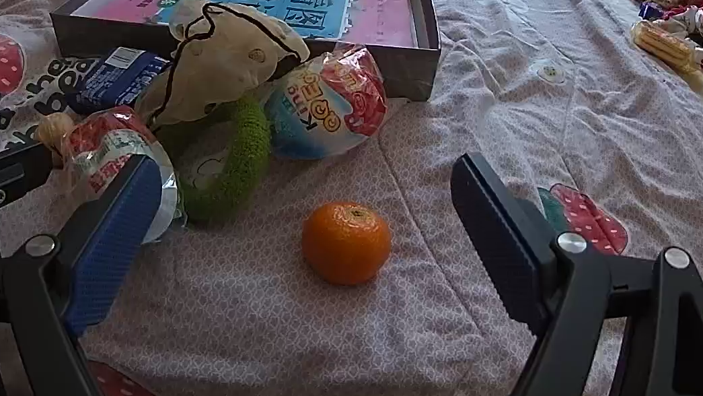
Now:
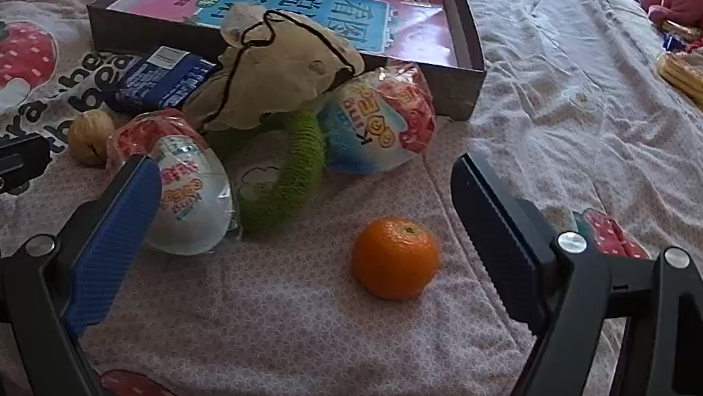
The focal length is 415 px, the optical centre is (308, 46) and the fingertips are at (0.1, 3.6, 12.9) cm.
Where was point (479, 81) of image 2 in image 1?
[435, 60]
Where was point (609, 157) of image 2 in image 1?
[580, 130]
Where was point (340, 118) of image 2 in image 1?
[285, 104]
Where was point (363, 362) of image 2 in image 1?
[313, 348]
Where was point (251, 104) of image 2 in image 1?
[196, 96]
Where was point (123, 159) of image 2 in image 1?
[73, 156]
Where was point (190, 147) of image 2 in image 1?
[135, 140]
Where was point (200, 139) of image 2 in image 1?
[146, 133]
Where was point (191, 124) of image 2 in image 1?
[139, 119]
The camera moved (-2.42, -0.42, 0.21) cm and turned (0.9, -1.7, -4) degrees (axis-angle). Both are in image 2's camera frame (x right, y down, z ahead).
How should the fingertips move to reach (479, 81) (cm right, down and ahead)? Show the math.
Match in image 1: (435, 60)
Lens distortion: too large to triangulate
Estimated depth ≈ 25.4 cm
Right of the camera ≈ 11.2 cm
Down from the camera ≈ 2.3 cm
From the fingertips = (right, down, depth) - fingertips = (11.2, 2.3, 25.4) - (0.1, 3.6, 12.9) = (11.1, -1.3, 12.5) cm
Would the fingertips close on that exact spot? no
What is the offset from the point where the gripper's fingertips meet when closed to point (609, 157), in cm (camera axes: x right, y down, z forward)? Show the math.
Match in image 1: (580, 130)
Lens distortion: too large to triangulate
Estimated depth ≈ 23.9 cm
Right of the camera ≈ 22.2 cm
Down from the camera ≈ 8.2 cm
From the fingertips = (right, down, depth) - fingertips = (22.2, 8.2, 23.9) - (0.1, 3.6, 12.9) = (22.1, 4.6, 11.0) cm
Would the fingertips close on that exact spot? no
